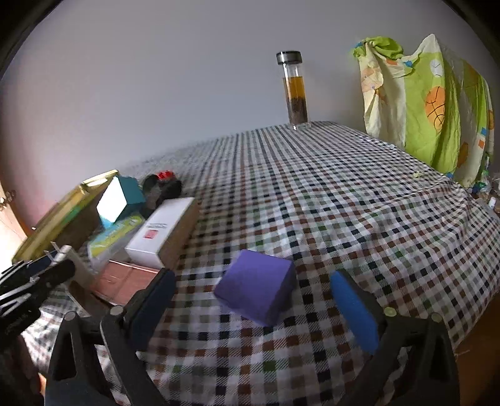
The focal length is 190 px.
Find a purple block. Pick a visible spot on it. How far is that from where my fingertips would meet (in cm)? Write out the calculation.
Where the fingertips would meet: pixel (254, 267), depth ~ 12.9 cm
Purple block: pixel (257, 285), depth ~ 10.2 cm
Forward = object depth - fingertip depth = 10.2 - 12.9 = -2.7 cm
Right of the fingertips ~ 0.2 cm
Down from the fingertips ~ 0.3 cm
Total distance = sqrt(forward**2 + right**2 + down**2) = sqrt((-2.7)**2 + 0.2**2 + 0.3**2) = 2.7 cm
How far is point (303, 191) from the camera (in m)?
0.20
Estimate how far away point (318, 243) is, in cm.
14.0
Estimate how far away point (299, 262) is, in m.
0.13
